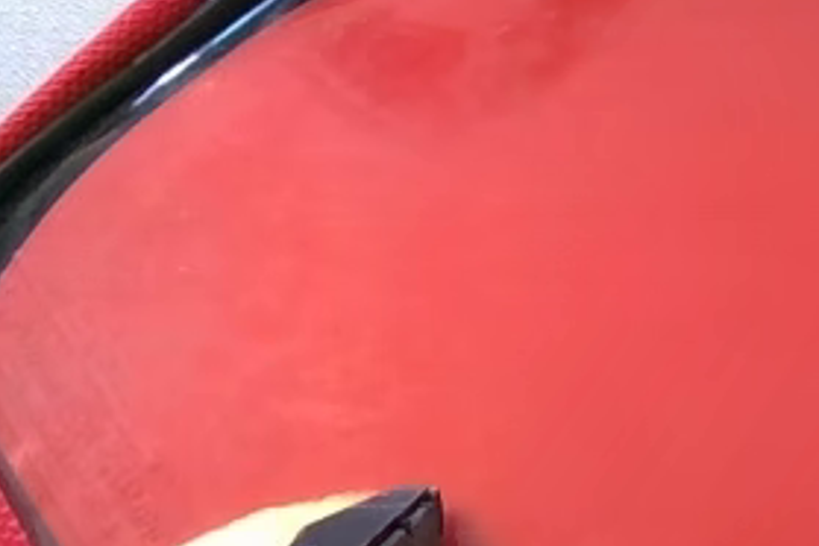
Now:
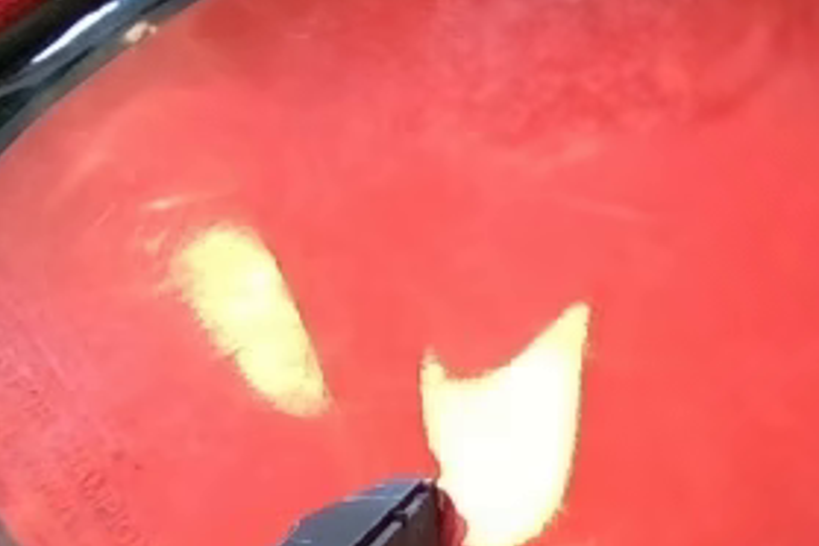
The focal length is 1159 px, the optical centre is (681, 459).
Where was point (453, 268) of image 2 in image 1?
[474, 285]
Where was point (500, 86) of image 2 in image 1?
[526, 115]
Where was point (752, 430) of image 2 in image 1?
[759, 430]
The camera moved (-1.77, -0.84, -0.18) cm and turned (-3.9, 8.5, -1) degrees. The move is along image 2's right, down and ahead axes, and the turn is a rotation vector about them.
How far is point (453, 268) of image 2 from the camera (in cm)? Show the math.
Match in image 1: (474, 285)
Lens distortion: small
Without the rotation = (474, 285) rotated by (3.9, -8.5, 1) degrees = (290, 189)
Shift in x = 290 - 453 = -163 px
Pixels from centre = 290 - 681 = -391 px
Depth = (focal length * move right - pixels from centre * move ahead) / shift = (1159 * (-1.77) - (-391) * (-0.18)) / (-163) = (-2051.43 - 70.38) / (-163) = -2121.81 / (-163) = 13.0 cm
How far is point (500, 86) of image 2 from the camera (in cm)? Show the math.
Match in image 1: (526, 115)
Lens distortion: small
Without the rotation = (526, 115) rotated by (3.9, -8.5, 1) degrees = (347, 10)
Shift in x = 347 - 500 = -153 px
Pixels from centre = 347 - 681 = -334 px
Depth = (focal length * move right - pixels from centre * move ahead) / shift = (1159 * (-1.77) - (-334) * (-0.18)) / (-153) = (-2051.43 - 60.12) / (-153) = -2111.55 / (-153) = 13.8 cm
